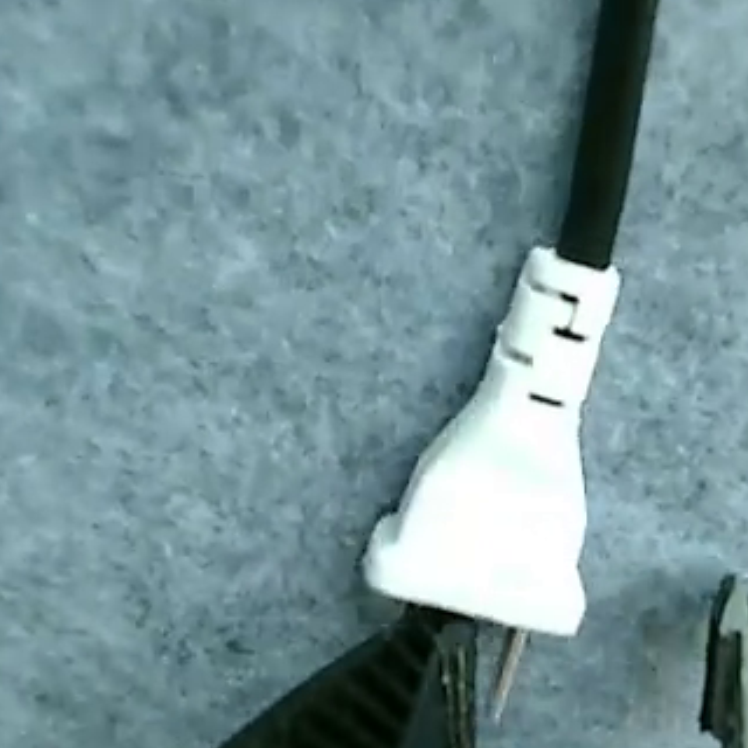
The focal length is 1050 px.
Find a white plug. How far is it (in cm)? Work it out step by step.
Location: (480, 543)
Endpoints: (466, 616), (556, 255)
Span in the image = sqrt((556 - 466)^2 + (616 - 255)^2) = 372 px
True span: about 4.1 cm
Distance from the camera = focal length * true span / span in the image = 1050 * 4.1 / 372 = 11.6 cm
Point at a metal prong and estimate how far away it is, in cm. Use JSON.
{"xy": [517, 636], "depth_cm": 12.7}
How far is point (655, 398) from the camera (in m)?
0.11
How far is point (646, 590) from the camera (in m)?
0.12
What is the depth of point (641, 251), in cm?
10.7
